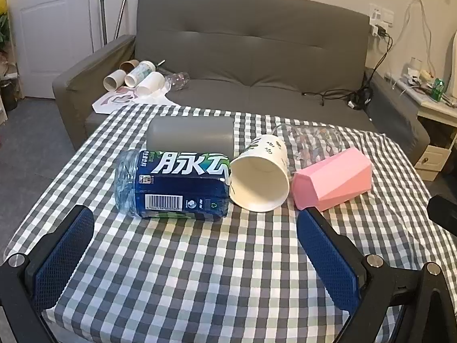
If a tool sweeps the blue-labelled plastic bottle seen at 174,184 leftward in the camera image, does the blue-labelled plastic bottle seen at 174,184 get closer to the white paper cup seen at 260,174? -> No
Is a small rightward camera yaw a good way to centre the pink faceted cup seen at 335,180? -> Yes
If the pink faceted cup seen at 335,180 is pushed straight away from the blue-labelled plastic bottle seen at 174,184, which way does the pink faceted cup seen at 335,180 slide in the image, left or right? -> Right
